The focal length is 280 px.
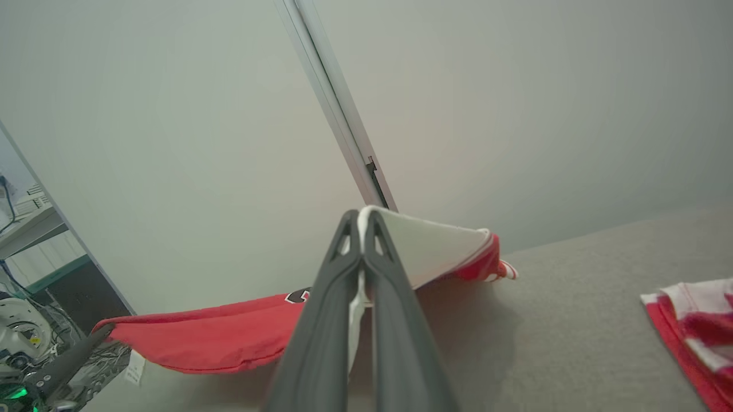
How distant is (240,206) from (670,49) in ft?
3.077

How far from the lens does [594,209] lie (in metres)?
0.557

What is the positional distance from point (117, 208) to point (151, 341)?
0.786m

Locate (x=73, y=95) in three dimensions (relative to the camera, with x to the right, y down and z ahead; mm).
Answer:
(-787, -290, 719)

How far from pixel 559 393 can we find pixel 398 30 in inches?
22.47

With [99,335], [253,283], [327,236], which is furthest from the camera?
[253,283]

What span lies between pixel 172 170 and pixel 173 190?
0.200 feet

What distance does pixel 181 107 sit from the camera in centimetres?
67.0

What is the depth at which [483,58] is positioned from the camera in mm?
509

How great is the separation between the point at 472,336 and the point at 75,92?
1.069m

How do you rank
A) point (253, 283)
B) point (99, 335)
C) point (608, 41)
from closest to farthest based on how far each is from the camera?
1. point (99, 335)
2. point (608, 41)
3. point (253, 283)

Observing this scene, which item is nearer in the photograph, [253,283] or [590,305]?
[590,305]

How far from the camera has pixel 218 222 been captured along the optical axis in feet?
2.552

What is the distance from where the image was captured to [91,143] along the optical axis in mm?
765

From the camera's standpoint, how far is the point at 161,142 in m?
0.717

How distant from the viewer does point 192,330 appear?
0.308 meters

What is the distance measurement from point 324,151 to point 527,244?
19.58 inches

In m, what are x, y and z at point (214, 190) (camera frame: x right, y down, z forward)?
(-0.397, -0.032, 0.740)

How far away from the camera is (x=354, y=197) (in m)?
0.668

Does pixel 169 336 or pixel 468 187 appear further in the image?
pixel 468 187

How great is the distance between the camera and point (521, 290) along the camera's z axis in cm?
28.5

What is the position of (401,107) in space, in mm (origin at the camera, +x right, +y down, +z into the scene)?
(75, -194, 572)
